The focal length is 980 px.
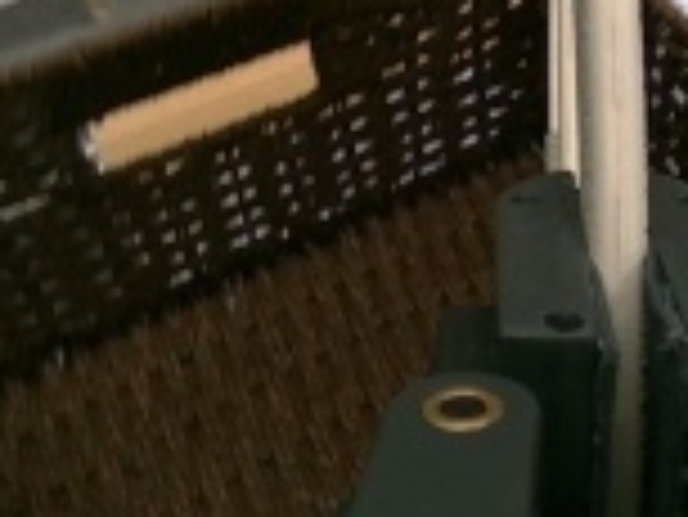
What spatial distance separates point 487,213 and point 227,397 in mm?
119

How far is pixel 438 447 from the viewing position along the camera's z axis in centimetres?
6.7

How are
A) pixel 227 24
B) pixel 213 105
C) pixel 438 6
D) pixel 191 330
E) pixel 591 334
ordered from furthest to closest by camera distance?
pixel 213 105, pixel 191 330, pixel 438 6, pixel 227 24, pixel 591 334

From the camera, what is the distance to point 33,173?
0.318 meters

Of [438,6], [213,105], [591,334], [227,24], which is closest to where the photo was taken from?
[591,334]

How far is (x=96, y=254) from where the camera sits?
1.147ft

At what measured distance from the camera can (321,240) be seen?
0.381 metres

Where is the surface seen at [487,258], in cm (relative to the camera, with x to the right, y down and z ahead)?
(5.5, 0.0, 36.4)

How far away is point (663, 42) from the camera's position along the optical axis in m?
0.274

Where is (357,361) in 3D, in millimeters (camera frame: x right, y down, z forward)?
(6, 36, 346)

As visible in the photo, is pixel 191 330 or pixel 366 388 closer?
pixel 366 388

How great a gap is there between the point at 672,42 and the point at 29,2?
1.350m

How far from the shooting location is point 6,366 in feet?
1.199

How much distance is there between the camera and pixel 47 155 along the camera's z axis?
1.034 feet

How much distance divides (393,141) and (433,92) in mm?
25

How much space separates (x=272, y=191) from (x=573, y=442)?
28.8 centimetres

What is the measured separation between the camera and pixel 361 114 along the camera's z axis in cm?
35.5

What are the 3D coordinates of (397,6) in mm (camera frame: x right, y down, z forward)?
(19, -86, 328)

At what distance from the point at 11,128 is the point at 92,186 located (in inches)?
1.35

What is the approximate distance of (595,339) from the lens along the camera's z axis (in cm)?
7.6

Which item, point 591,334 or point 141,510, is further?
point 141,510

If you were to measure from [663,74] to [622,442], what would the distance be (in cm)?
21.9

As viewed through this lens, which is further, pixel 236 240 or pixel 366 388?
pixel 236 240
